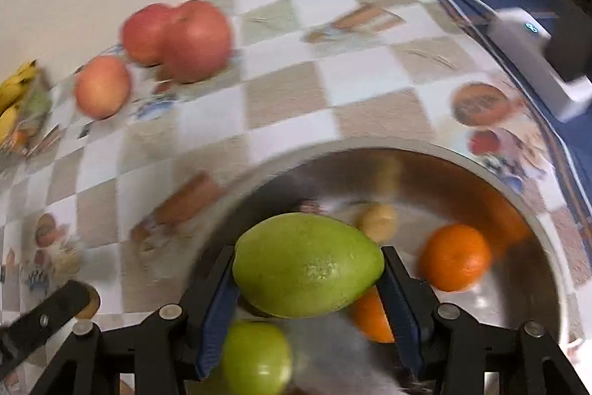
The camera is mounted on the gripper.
1. How much distance lies between the white power strip at x=537, y=58 and the steel bowl at x=552, y=261, point to point?
17.1cm
2. What's the straight distance from the green mango at x=307, y=265 over to the small yellow fruit at x=377, y=221?
The distance is about 8.8cm.
3. Along the viewing direction, how far away is the green apple?
Approximately 13.8cm.
